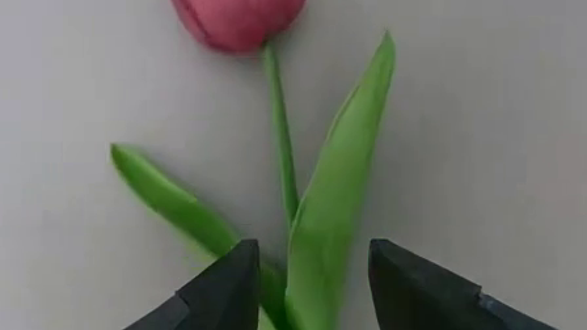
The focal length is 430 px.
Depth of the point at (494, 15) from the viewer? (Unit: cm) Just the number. 13.6
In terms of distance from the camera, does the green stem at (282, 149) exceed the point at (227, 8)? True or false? True.
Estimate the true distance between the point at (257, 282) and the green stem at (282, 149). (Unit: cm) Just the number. 4.7
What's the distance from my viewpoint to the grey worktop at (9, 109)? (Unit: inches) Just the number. 4.7
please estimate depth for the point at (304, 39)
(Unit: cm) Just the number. 12.9
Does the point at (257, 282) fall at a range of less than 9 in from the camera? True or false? True.
